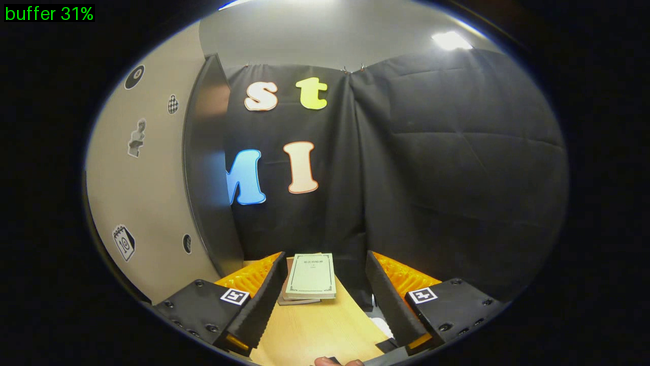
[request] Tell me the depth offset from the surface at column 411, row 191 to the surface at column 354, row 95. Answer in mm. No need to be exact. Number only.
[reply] 246
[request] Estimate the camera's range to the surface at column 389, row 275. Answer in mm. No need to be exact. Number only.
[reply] 98
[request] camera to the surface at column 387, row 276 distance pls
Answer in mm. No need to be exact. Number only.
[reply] 95
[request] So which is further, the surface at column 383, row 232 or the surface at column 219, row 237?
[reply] surface at column 383, row 232
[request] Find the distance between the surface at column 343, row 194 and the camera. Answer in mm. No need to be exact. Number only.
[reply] 922
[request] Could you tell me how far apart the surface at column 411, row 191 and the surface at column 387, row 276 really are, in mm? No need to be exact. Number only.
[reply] 664
